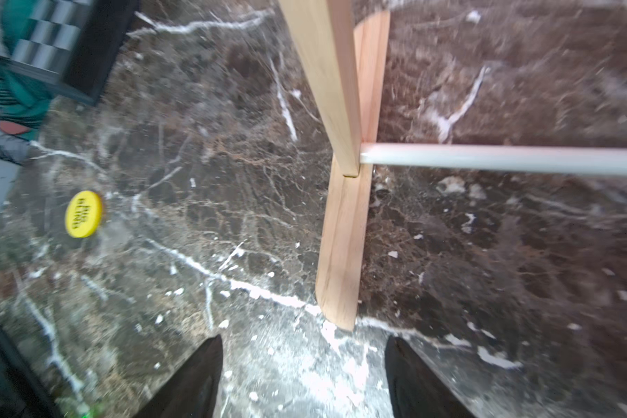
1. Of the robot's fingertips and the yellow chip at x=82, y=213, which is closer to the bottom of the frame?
The robot's fingertips
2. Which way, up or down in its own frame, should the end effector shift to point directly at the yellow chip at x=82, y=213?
Down
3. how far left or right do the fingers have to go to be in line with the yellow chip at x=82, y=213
Left by 24.7 cm
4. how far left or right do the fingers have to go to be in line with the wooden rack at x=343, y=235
Right by 2.9 cm
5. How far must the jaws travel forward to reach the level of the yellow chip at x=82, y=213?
Approximately 17.0 cm
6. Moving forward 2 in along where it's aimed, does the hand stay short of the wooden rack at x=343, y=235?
Yep
